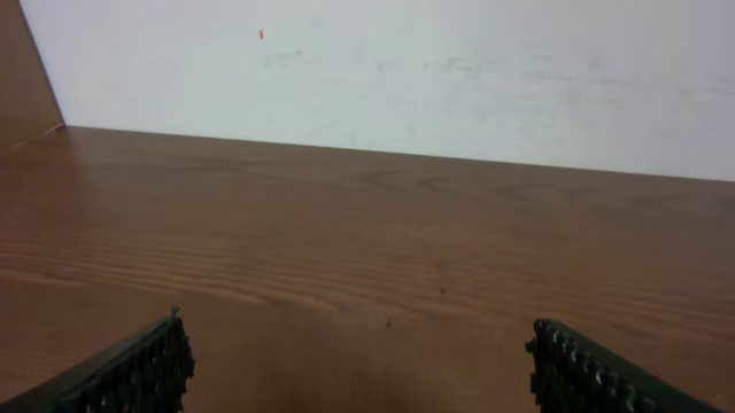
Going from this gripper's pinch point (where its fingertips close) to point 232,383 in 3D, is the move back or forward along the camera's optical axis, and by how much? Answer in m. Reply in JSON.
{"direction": "forward", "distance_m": 0.162}

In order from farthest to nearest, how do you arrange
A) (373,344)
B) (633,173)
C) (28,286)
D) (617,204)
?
(633,173)
(617,204)
(28,286)
(373,344)

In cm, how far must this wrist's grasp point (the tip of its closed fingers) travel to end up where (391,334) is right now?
22.1

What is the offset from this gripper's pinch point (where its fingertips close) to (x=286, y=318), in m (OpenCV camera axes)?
(-0.069, 0.059, 0.215)

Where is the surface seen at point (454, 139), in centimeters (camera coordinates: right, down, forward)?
(13.5, -10.9, 60.4)

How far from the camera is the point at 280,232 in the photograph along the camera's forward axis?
41.3 centimetres

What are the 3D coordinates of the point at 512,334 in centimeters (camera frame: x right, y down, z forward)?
(11.9, 10.7, 31.1)

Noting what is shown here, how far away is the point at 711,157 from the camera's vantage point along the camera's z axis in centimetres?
60.8

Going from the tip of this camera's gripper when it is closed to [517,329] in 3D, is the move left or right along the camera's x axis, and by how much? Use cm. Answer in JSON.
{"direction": "right", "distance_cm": 12.6}

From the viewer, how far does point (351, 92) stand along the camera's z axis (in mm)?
570

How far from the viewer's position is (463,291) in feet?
1.15

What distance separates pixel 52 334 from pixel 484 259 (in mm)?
382

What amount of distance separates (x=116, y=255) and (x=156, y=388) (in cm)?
34.5

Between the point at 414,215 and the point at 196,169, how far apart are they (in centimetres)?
31.2

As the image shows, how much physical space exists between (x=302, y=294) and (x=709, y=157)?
694 millimetres

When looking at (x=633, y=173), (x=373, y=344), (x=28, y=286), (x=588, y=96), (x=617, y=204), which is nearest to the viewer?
(x=373, y=344)

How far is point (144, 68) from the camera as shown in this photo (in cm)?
57.1

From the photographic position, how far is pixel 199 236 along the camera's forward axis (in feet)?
1.29

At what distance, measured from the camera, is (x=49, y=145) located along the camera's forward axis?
560 millimetres

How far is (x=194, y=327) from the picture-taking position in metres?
0.29

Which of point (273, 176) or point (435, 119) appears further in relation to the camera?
point (435, 119)

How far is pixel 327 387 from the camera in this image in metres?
0.26

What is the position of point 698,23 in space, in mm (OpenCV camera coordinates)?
(448, -251, 505)

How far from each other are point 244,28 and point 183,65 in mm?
117

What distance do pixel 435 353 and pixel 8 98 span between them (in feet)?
2.24

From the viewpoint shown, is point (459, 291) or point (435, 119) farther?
point (435, 119)

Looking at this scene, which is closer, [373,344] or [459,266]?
[373,344]
